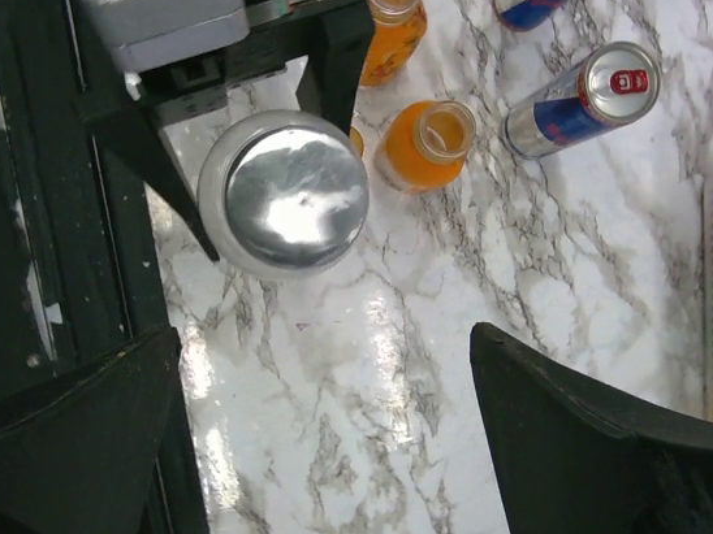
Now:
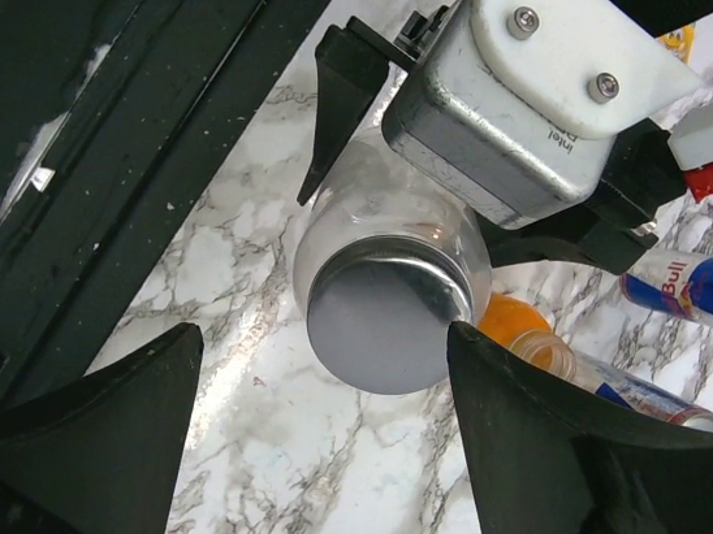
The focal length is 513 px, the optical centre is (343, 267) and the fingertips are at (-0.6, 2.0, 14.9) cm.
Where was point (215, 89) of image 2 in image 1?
[105, 163]
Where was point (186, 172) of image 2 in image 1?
[133, 232]
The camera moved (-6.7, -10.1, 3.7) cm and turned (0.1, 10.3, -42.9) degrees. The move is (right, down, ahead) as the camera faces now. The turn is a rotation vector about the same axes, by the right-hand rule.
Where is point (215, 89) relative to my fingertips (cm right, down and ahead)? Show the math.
Match in image 1: (105, 163)
Lens distortion: small
Corrected for the turn = (105, 163) rotated by (-0.1, -10.3, 42.9) degrees = (143, -25)
Disparity in y = -25 − 89 = -114 px
Pixels from centre = -25 − 267 = -292 px
Depth = (focal length × move down − pixels from centre × move ahead) ÷ disparity = (513 × (-10.1) − (-292) × 3.7) ÷ (-114) = (-5181.3 − (-1080.4)) ÷ (-114) = -4100.9 ÷ (-114) = 36.0 cm
Right of the camera ≈ -9.0 cm
Down from the camera ≈ -12.7 cm
From the fingertips = (right, down, depth) − fingertips = (-9.0, -12.7, 36.0) − (-0.6, 2.0, 14.9) = (-8.4, -14.7, 21.1) cm
Between the fingers? no
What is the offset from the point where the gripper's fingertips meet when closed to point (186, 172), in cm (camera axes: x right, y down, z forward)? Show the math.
Match in image 1: (133, 232)
Lens distortion: small
Corrected for the turn = (133, 232) rotated by (-0.1, -10.3, 42.9) degrees = (115, 50)
Disparity in y = 50 − 172 = -122 px
Pixels from centre = 50 − 267 = -217 px
Depth = (focal length × move down − pixels from centre × move ahead) ÷ disparity = (513 × (-10.1) − (-217) × 3.7) ÷ (-122) = (-5181.3 − (-802.9)) ÷ (-122) = -4378.4 ÷ (-122) = 35.9 cm
Right of the camera = (x − centre x) × depth ÷ focal length = (186 − 343) × 35.9 ÷ 513 = -11.0 cm
Down from the camera = (y − centre y) × depth ÷ focal length = (172 − 267) × 35.9 ÷ 513 = -6.6 cm
From the fingertips = (right, down, depth) − fingertips = (-11.0, -6.6, 35.9) − (-0.6, 2.0, 14.9) = (-10.4, -8.6, 21.0) cm
Between the fingers? no
